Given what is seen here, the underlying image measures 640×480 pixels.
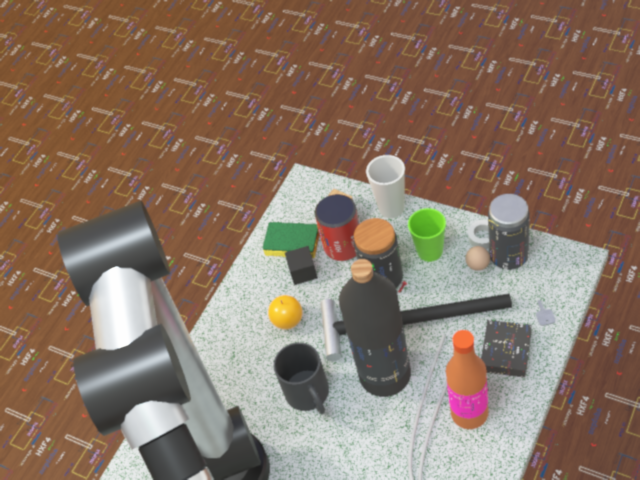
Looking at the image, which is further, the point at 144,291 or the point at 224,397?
the point at 224,397

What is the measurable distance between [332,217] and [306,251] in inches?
3.49

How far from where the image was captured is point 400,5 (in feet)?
11.775

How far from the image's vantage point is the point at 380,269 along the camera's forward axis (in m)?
1.681

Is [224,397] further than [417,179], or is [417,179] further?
[417,179]

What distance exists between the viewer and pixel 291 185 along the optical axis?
1.928 metres

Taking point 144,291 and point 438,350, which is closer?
point 144,291

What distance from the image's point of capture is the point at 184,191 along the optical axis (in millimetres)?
3225

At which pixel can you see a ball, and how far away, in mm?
[477,258], 1712 mm

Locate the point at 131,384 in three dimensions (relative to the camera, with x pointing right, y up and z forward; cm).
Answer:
(-20.5, -15.7, 108.1)

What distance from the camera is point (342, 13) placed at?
11.855ft

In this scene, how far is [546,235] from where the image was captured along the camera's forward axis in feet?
5.789

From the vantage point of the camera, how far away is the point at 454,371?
1453 mm

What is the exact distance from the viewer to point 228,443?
1.465 meters

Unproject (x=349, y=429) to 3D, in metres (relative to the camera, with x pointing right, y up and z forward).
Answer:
(0.048, -0.306, 1.603)

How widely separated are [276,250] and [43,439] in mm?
1291

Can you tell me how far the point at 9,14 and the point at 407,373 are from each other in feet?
9.528

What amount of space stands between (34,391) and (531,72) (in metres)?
1.868

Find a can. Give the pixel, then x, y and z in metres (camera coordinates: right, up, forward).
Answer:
[337,226], at (0.030, 0.023, 1.716)
